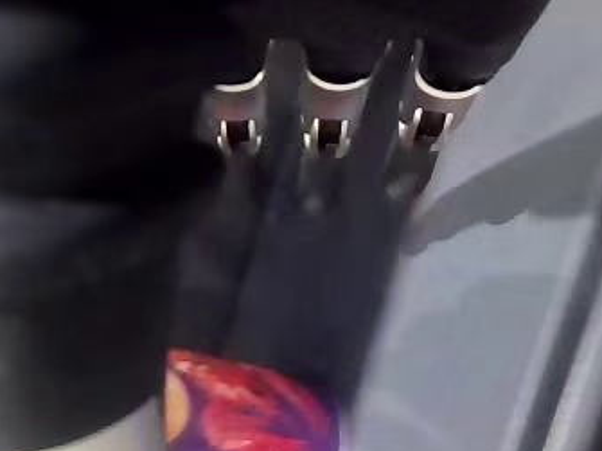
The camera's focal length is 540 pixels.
Relative to the camera, the point at 265,27 sits at a depth of 83 millimetres.
Relative to the camera, the point at 79,394 sits at a depth of 60 millimetres.
Relative to the camera, the point at 466,94 sits at a depth of 113 millimetres.
Relative to the camera, the point at 432,0 sits at a depth of 81 millimetres.
Relative to the camera, the point at 439,108 sits at a depth of 120 millimetres.
Relative to the camera, the point at 164,347 sits at a depth of 68 millimetres.
The camera sees the point at 464,87 at a depth of 112 millimetres.
